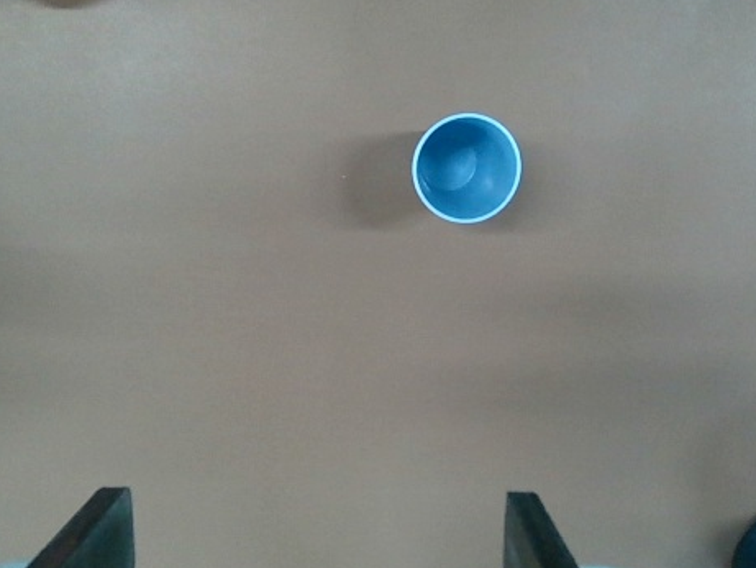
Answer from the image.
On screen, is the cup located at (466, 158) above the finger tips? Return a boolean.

true

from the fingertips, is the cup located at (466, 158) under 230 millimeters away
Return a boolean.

false

